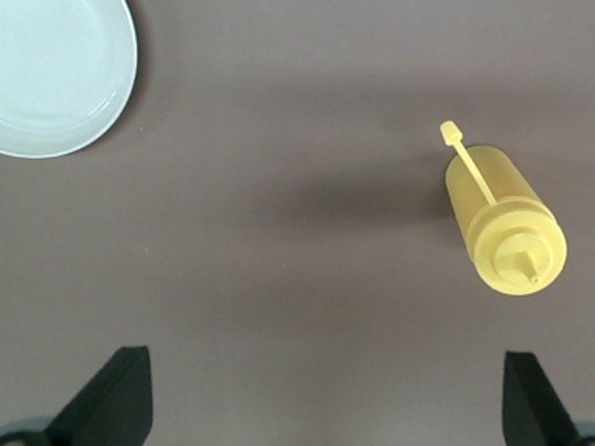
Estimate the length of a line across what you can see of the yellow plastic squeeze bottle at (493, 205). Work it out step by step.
Real size ≈ 12.6 cm
Endpoints: (445, 123), (542, 289)
Apparent size = √((542 - 445)² + (289 - 123)²) = 192 px
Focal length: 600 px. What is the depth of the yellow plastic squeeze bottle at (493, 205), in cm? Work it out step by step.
Depth = focal length × real size / apparent size = 600 × 12.6 / 192 = 39.4 cm
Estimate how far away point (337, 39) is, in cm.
51.9
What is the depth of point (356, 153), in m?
0.545
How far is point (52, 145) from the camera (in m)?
0.529
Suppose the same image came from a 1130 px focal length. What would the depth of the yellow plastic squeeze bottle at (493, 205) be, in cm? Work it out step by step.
Depth = focal length × real size / apparent size = 1130 × 12.6 / 192 = 74.2 cm
